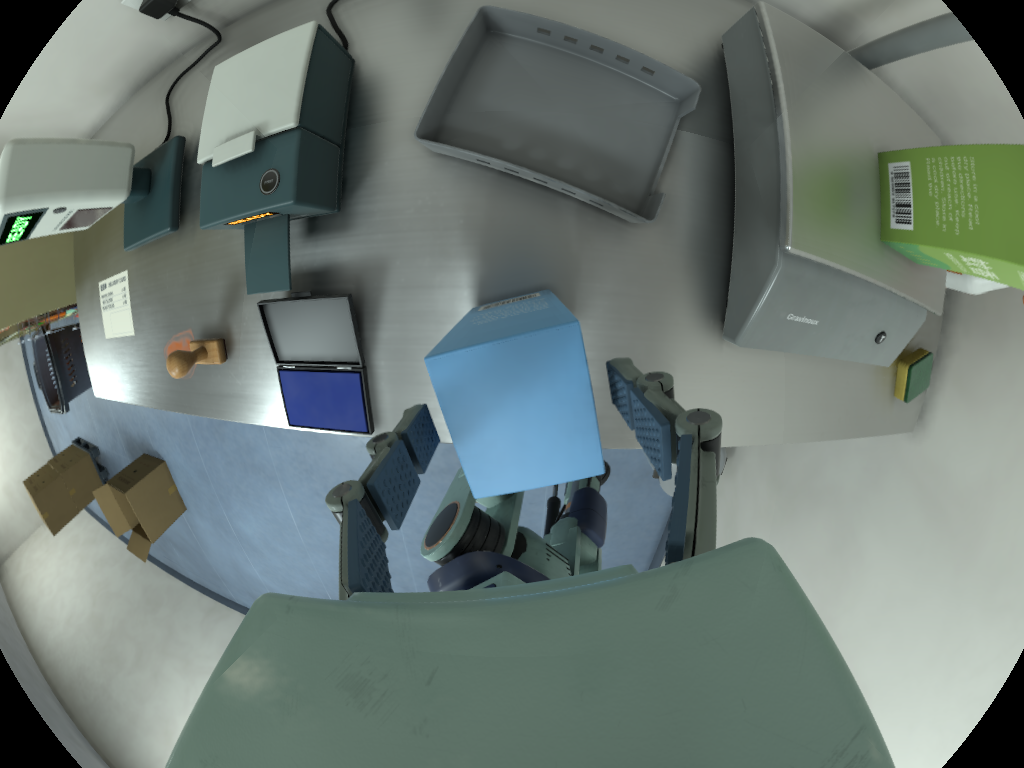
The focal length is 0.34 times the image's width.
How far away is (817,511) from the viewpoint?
60.8cm

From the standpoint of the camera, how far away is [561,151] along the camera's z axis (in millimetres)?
246

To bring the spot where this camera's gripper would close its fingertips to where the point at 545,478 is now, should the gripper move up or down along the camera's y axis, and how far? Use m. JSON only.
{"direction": "down", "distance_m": 0.032}

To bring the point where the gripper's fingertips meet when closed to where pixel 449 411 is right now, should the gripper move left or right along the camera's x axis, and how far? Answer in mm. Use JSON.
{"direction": "left", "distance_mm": 32}

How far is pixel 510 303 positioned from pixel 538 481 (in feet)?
0.46

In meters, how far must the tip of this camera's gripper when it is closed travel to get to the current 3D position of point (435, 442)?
0.05

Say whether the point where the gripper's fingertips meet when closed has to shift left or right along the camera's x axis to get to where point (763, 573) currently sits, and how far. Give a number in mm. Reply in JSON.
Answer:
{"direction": "right", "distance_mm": 29}

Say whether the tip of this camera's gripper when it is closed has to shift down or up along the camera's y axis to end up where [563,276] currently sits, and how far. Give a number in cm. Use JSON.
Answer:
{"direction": "up", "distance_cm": 10.8}

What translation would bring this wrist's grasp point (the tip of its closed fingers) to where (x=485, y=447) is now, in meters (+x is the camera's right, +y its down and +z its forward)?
(-0.016, 0.015, -0.005)

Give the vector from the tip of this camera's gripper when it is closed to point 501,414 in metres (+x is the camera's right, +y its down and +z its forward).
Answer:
(-0.008, -0.002, -0.012)

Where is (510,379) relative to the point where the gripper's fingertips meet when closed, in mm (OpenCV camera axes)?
(-4, -17, -18)

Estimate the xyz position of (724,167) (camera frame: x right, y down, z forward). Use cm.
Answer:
(20.2, -20.6, 24.2)

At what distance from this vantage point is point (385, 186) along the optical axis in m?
0.26

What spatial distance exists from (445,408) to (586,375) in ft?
0.21

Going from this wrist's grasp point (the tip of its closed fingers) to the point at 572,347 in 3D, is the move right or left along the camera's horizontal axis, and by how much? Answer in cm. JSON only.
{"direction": "right", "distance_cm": 2.2}

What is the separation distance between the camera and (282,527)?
65.05 inches

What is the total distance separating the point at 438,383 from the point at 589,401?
0.225ft

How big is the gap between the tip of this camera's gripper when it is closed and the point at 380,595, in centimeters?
12.2

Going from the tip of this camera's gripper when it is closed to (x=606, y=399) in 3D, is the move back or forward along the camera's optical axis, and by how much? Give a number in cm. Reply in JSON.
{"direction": "forward", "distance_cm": 15.7}

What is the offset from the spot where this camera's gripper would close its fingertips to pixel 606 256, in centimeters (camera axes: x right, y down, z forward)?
(7.9, -12.6, 11.1)
